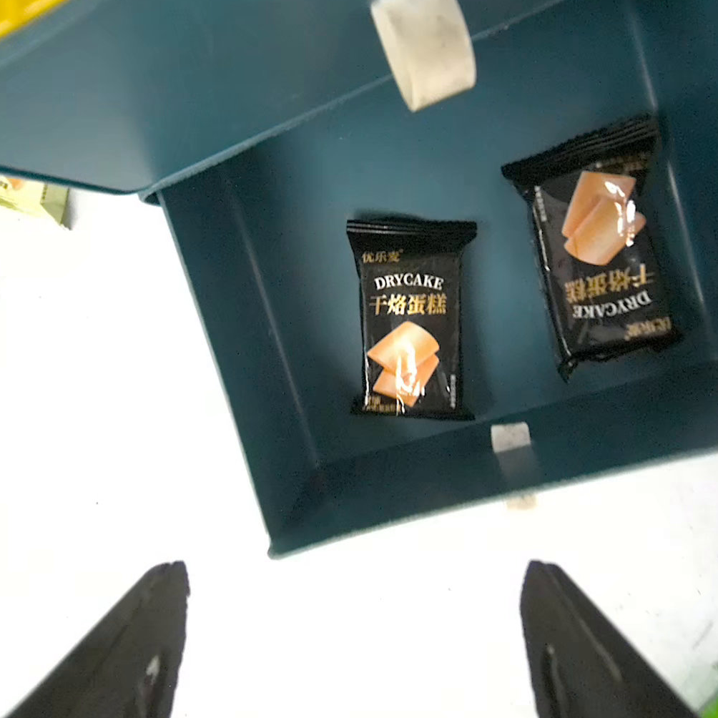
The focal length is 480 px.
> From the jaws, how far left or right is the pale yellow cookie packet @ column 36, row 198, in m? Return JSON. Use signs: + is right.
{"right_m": -0.155}
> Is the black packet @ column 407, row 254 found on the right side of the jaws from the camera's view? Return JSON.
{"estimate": true}
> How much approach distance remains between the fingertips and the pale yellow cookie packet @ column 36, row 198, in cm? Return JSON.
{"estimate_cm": 16.2}
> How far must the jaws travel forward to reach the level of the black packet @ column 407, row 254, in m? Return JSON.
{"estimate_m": 0.135}
